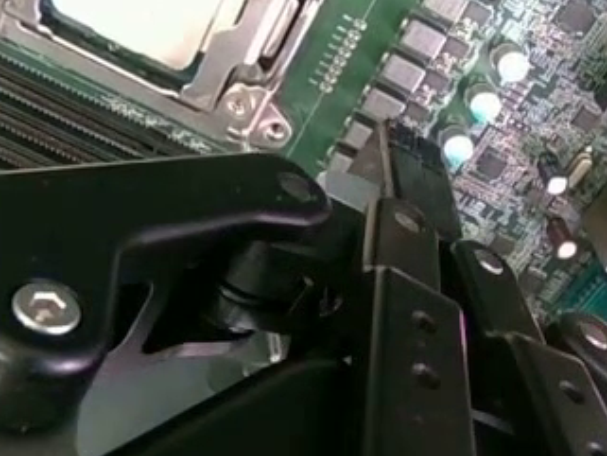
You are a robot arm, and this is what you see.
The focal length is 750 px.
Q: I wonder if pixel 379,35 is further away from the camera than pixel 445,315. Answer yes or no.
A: Yes
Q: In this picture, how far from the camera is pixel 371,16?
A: 19.1 cm
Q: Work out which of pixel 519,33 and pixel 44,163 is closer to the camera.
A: Pixel 519,33
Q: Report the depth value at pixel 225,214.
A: 10.2 cm
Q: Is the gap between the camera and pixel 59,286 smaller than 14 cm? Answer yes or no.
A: Yes
